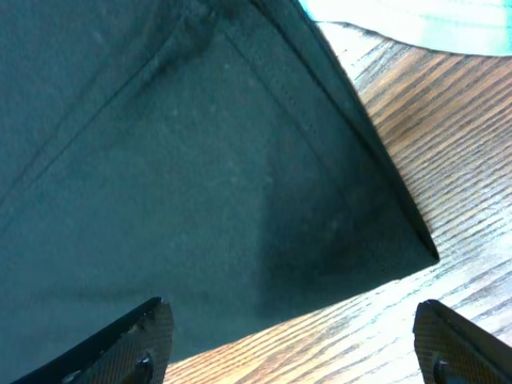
Robot, is the grey garment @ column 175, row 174 under 70 millimetres from your finger tips? True or false?
=> false
